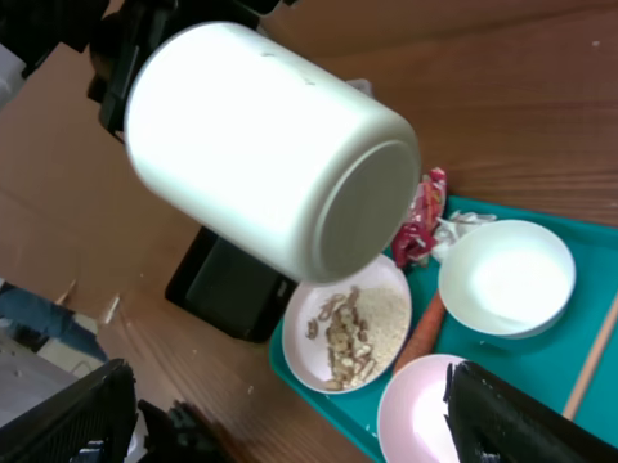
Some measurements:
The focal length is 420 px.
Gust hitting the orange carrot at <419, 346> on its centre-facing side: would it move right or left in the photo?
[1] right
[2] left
1
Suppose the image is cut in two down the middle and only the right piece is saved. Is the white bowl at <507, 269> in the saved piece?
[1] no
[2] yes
2
